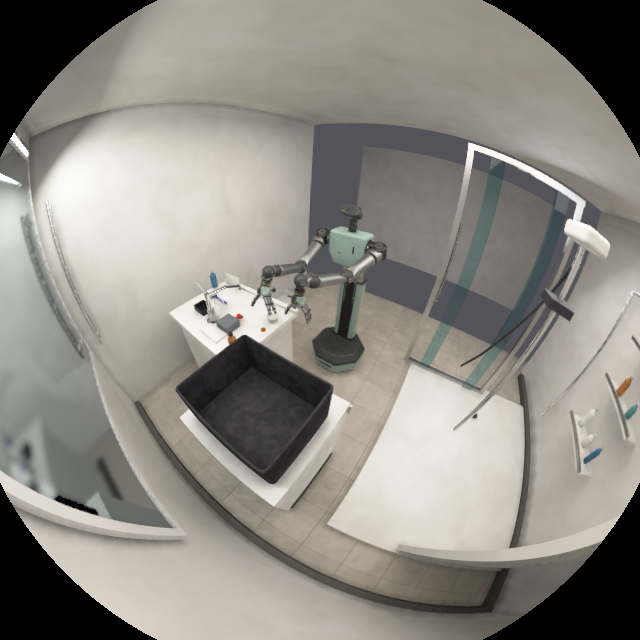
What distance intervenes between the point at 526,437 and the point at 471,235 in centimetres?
387.5

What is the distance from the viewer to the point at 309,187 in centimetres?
276.1

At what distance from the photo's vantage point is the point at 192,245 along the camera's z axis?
5.591 feet

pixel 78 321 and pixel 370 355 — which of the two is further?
pixel 370 355

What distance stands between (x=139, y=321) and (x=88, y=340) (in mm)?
539

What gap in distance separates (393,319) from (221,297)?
7.643 feet

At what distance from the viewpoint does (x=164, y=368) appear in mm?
1862

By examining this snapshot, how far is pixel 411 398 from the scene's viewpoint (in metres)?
1.94

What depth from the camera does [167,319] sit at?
174.6 cm

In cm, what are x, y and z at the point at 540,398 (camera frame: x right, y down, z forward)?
(267.5, 95.2, 151.3)

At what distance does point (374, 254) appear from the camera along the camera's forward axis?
139.0 centimetres

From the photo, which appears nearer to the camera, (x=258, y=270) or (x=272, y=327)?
(x=272, y=327)

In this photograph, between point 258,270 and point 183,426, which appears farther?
point 258,270

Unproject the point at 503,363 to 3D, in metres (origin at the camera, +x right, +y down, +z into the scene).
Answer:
(1.872, 0.444, 1.619)

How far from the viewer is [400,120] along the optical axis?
1499 millimetres

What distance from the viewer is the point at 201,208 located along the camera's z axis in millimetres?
1606

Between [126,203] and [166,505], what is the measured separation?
6.310 ft

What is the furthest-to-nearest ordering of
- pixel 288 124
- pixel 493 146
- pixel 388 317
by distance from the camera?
pixel 388 317
pixel 288 124
pixel 493 146

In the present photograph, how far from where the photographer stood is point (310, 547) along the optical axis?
908mm

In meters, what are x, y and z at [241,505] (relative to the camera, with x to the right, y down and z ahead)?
(-0.585, 1.381, 1.117)

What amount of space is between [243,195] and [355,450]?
2.68 m

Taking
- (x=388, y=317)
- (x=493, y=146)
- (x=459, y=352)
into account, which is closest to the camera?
(x=493, y=146)

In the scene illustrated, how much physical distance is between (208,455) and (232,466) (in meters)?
1.01
